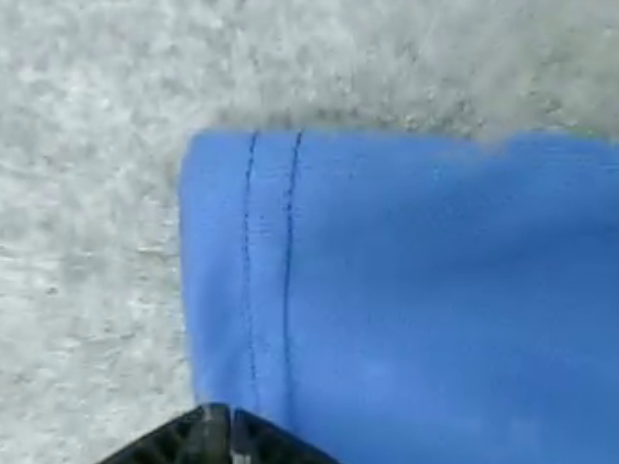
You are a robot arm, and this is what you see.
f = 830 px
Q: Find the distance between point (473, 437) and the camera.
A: 14.4 centimetres
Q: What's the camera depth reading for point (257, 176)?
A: 13.2 centimetres
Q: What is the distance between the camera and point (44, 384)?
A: 15.0 centimetres
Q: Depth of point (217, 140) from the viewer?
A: 13.4 centimetres
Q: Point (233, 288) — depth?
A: 13.6 centimetres
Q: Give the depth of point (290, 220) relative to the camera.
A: 13.3 centimetres
